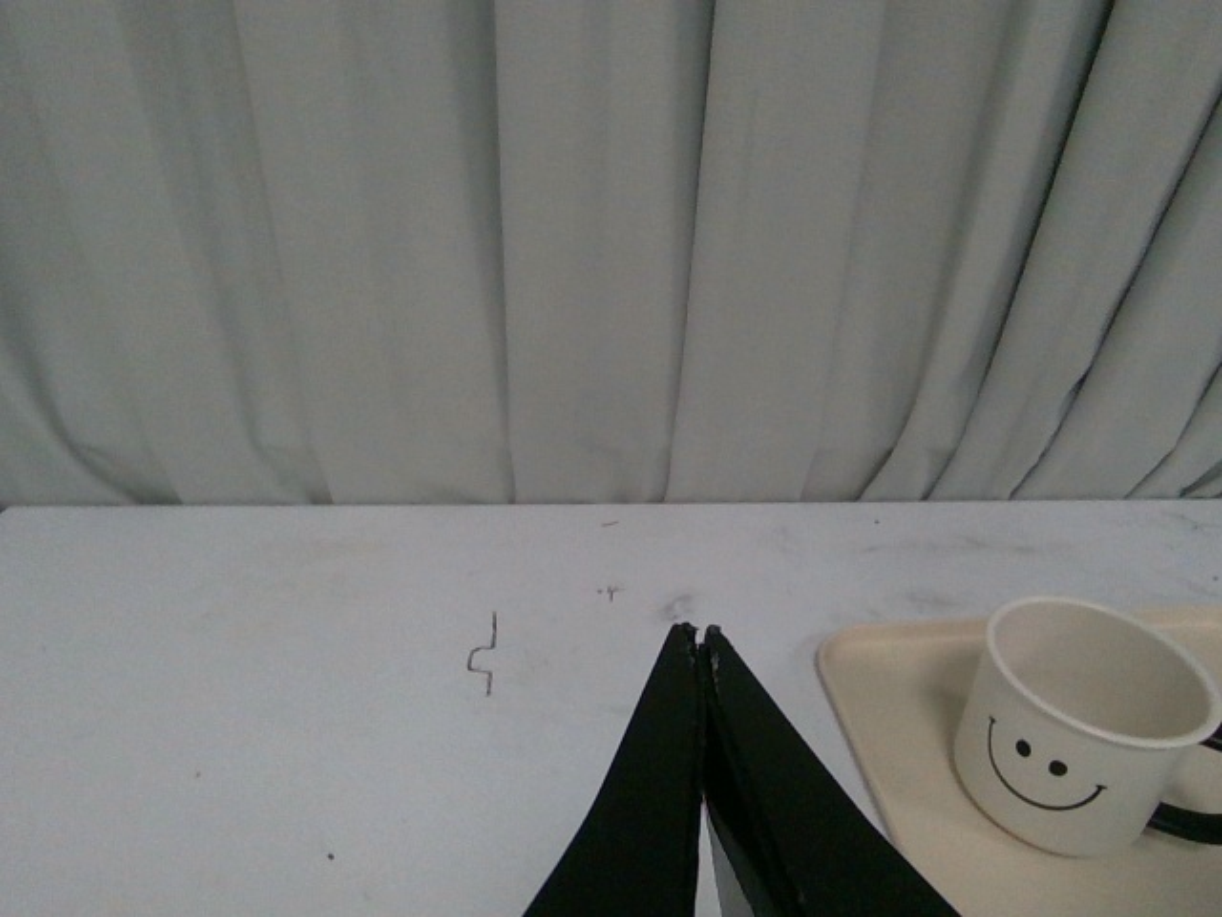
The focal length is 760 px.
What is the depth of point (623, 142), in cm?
43.9
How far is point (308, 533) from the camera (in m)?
0.570
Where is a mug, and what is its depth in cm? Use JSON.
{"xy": [1083, 755], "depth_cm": 31.1}
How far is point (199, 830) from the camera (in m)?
0.359
